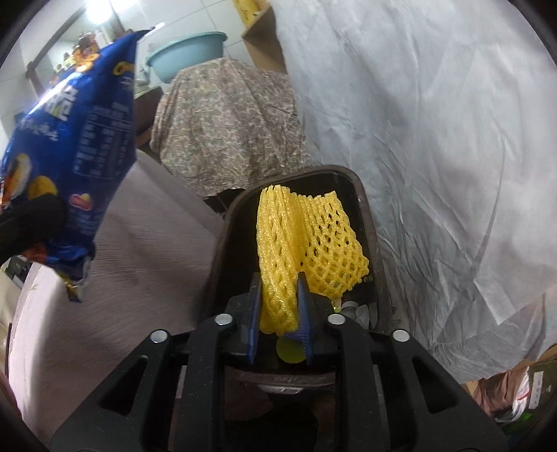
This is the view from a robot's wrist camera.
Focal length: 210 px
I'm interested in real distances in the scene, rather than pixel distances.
The direct distance between the spot at pixel [255, 138] and the spot at pixel [455, 284] works out to 740 millimetres.
The depth of the spot at pixel [255, 138] is 740 millimetres.
Seen from the camera, the spot at pixel [185, 272] lies at a depth of 235 millimetres.
